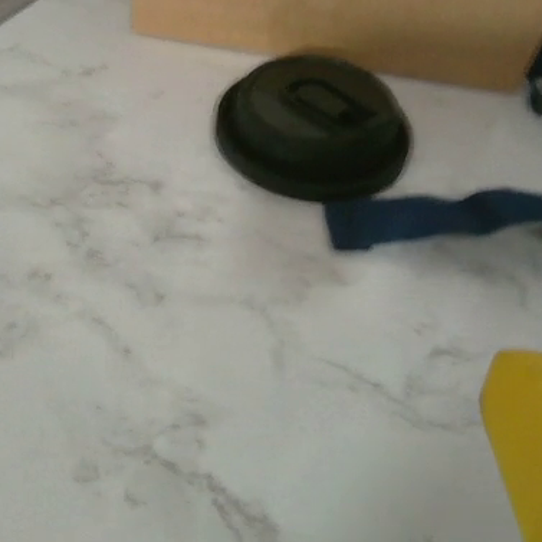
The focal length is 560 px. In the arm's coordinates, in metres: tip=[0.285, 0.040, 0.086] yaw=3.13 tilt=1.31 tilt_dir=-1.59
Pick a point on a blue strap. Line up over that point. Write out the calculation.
Blue strap: at (483, 220)
Where the gripper would land: (182, 516)
Offset right in the picture ≈ 0.110 m
Offset up in the picture ≈ 0.100 m
Picture right, in the arm's axes = (cos(yaw), sin(yaw)) = (cos(3.13), sin(3.13)) = (-1.000, 0.012)
Picture up, in the arm's axes = (-sin(yaw), cos(yaw)) = (-0.012, -1.000)
Move = offset right × picture right + offset up × picture up = 0.110 × (-1.000, 0.012) + 0.100 × (-0.012, -1.000) = (-0.111, -0.099) m
Target = tip + move = (0.285, 0.040) + (-0.111, -0.099) = (0.174, -0.059) m
Distance to move = √((-0.111)² + (-0.099)²) = 0.149 m
Lined up already (within 0.02 m)? 0.149 ≥ 0.02, so no
